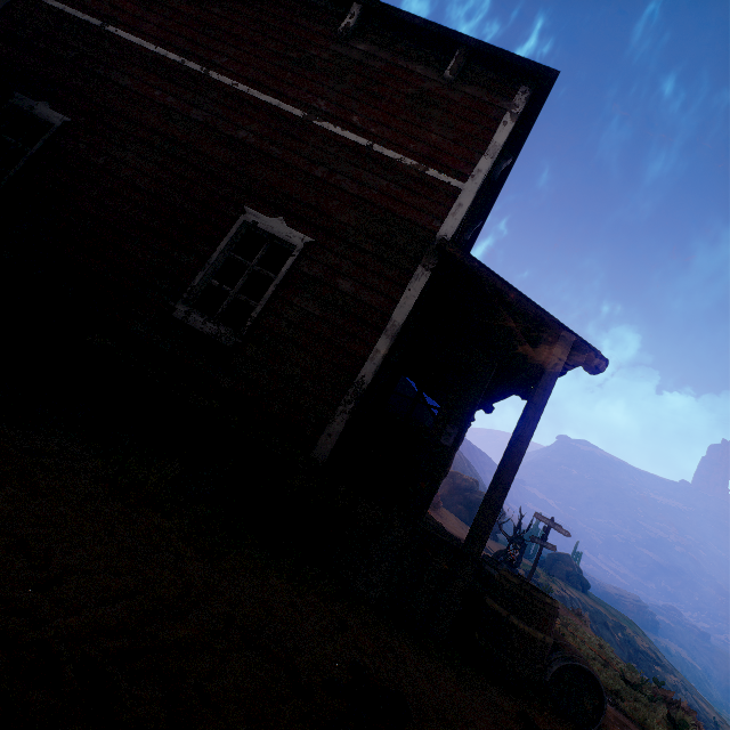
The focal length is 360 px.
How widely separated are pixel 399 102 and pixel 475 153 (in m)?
1.35

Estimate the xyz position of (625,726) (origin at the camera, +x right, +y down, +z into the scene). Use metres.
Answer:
(3.23, 4.47, 4.52)

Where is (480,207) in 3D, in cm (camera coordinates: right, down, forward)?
(250, -341, 787)

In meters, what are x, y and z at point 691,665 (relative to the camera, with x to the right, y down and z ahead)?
(62.00, 57.02, 69.25)

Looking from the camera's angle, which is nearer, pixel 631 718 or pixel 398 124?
pixel 398 124

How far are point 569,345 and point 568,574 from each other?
5083 cm

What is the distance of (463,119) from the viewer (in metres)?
5.18

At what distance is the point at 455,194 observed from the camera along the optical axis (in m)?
4.86

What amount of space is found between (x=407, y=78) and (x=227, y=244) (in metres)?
3.65

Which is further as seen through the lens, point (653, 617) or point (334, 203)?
point (653, 617)

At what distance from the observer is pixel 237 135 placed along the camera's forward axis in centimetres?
512

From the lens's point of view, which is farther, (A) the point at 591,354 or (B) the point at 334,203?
(B) the point at 334,203

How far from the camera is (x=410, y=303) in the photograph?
4.46 meters

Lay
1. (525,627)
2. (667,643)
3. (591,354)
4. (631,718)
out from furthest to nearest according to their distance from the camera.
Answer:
(667,643)
(631,718)
(591,354)
(525,627)

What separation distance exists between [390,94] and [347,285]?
10.2ft

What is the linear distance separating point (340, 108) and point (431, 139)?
1398 millimetres

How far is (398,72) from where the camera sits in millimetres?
5391

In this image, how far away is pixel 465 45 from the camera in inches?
207

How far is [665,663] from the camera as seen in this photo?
35.6 metres

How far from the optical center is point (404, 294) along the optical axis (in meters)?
4.48

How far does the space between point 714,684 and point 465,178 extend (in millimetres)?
114222

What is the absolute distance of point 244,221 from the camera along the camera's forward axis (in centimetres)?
477

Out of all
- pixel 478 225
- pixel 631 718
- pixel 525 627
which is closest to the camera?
pixel 525 627
